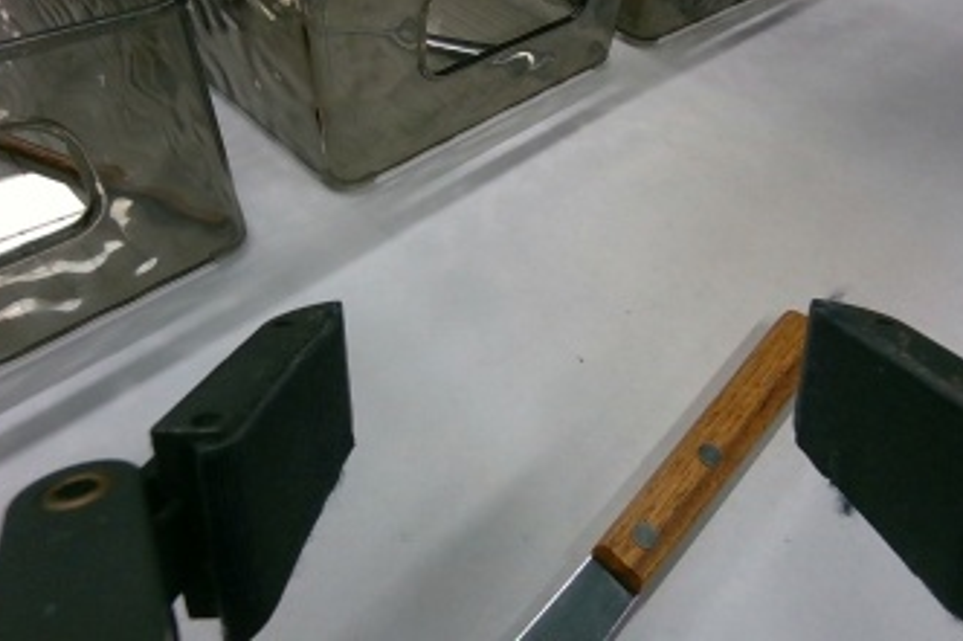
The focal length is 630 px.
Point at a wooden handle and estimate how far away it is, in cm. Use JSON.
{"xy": [712, 453], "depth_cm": 15.1}
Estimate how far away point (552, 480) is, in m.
0.153
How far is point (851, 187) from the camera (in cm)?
24.5
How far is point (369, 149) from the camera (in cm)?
20.4
